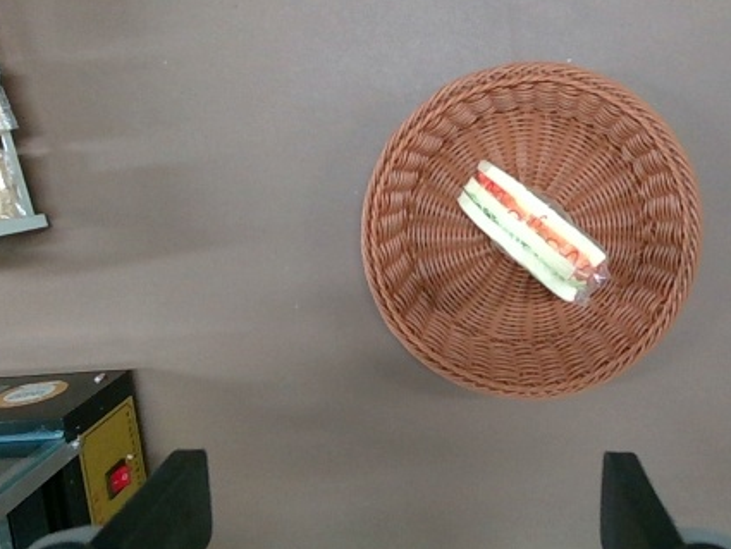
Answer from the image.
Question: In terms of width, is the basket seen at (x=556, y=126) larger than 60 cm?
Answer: no

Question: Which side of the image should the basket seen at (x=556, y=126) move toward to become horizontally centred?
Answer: left

